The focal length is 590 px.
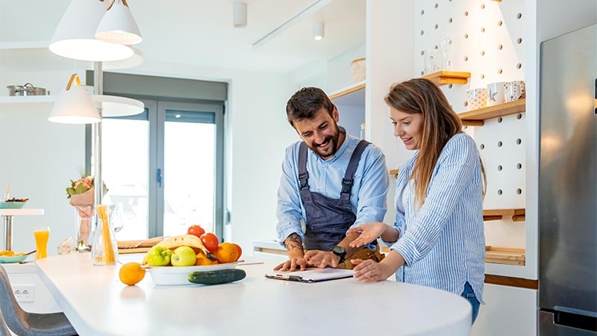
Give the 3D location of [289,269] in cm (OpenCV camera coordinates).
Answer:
(-3, 31, 180)

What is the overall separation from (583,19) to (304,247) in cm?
143

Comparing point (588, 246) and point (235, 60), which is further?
point (235, 60)

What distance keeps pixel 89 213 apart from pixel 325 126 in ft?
5.02

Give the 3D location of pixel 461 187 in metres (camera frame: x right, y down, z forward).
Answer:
(0.46, 0.06, 1.65)

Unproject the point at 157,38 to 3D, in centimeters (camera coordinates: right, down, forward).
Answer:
(-131, -120, 549)

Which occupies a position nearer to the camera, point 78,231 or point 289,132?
point 78,231

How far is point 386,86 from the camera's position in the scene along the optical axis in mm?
3451

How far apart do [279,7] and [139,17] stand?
46.4 inches

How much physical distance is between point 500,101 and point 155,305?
1.93m

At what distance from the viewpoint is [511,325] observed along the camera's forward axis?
7.55 ft

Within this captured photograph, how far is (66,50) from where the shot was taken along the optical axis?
255cm

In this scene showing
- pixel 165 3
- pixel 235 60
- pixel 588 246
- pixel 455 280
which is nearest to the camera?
pixel 455 280

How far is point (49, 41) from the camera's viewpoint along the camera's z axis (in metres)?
3.65

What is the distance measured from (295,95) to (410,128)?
1.92 feet

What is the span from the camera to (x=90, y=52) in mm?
2576

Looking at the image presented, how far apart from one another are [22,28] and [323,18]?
2615 millimetres

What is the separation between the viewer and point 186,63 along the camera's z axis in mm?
6586

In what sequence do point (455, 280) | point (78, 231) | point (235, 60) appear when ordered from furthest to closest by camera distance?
point (235, 60)
point (78, 231)
point (455, 280)

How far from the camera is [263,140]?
6875mm

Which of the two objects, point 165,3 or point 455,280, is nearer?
point 455,280

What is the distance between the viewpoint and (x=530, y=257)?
221cm

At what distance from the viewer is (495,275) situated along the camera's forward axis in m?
2.39
